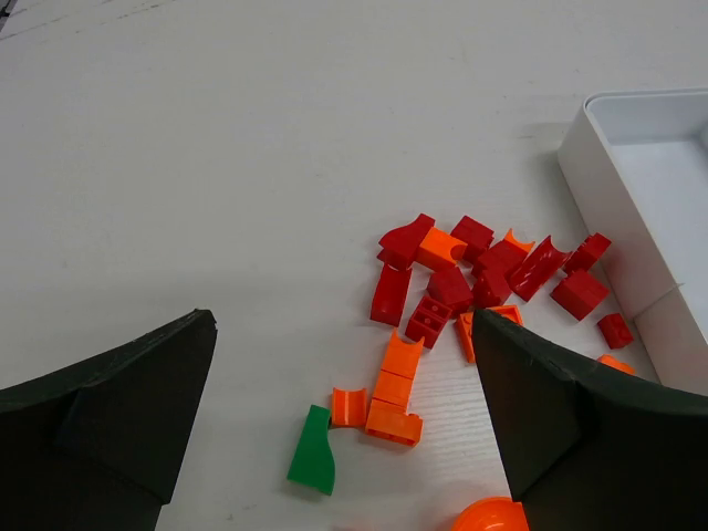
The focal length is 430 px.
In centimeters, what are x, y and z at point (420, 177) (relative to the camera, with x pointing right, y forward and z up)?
(4.1, 27.6, 6.0)

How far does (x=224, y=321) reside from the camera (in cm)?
22.1

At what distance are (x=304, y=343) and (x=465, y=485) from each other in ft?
0.318

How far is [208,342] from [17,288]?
0.498ft

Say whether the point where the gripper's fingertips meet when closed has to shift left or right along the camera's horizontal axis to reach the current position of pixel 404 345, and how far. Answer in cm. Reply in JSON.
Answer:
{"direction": "right", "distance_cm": 2.8}

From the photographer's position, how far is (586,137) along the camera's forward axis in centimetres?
24.9

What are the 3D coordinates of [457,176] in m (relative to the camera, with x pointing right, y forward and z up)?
(0.064, 0.277, 0.061)

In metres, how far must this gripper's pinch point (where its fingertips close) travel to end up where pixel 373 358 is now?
0.071

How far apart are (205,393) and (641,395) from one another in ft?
0.590

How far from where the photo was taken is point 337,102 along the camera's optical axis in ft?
1.016

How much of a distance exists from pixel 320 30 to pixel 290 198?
18.1cm

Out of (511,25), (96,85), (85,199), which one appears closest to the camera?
(85,199)

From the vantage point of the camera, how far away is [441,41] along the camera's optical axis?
0.354 m

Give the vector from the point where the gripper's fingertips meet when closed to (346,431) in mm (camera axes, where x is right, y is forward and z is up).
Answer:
(1, 46, -56)

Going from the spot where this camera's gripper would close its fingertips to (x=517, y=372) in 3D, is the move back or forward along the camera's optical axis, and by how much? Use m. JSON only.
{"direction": "back", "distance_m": 0.041}

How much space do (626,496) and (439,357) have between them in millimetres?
147

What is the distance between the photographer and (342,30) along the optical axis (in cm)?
35.6

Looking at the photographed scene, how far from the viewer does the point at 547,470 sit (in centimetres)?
9.2

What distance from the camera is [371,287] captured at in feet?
0.767

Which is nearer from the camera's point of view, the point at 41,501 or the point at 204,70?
the point at 41,501

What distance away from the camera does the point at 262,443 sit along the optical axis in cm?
19.2

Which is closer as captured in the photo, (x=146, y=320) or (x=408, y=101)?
(x=146, y=320)

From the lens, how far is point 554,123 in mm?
307

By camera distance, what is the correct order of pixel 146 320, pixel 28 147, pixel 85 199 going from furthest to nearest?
pixel 28 147 → pixel 85 199 → pixel 146 320

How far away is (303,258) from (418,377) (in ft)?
0.294

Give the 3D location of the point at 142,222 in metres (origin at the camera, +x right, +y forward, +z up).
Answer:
(-0.125, 0.251, 0.028)

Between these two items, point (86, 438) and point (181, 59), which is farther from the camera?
point (181, 59)
